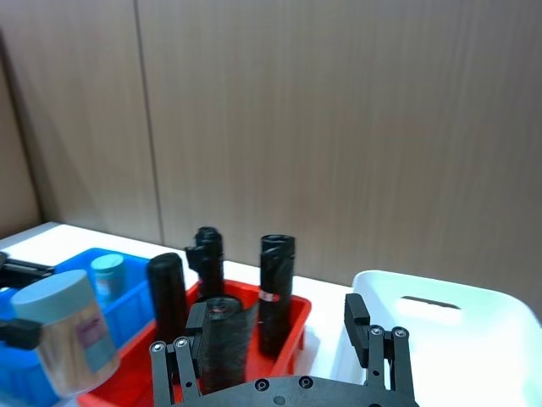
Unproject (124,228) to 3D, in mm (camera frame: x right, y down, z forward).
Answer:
(-350, 59, 801)

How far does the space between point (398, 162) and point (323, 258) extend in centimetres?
22.1

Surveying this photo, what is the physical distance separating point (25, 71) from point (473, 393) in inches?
40.32

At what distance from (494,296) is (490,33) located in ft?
1.077

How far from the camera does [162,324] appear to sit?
0.380 m

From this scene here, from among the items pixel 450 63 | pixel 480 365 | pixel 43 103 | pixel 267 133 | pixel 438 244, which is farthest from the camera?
pixel 43 103

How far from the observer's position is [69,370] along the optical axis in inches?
9.06

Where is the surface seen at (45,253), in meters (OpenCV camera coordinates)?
(-0.492, 0.110, 0.726)

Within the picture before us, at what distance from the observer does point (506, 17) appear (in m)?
0.408

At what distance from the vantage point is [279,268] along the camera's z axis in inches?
16.40

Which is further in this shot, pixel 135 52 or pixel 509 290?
pixel 135 52

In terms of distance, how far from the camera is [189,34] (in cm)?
58.8

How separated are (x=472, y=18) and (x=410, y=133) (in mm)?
159

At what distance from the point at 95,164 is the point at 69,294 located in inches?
24.46

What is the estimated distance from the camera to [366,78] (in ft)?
1.628

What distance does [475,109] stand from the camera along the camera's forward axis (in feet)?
1.486

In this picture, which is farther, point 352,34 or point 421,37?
point 352,34

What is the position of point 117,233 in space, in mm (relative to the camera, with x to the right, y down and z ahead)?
(-373, 72, 815)

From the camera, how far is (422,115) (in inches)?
18.97

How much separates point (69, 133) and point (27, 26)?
23.2cm

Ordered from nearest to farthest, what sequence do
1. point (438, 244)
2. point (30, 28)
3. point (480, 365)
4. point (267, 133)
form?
point (480, 365), point (438, 244), point (267, 133), point (30, 28)

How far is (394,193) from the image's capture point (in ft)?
1.754

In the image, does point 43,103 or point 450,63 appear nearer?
point 450,63
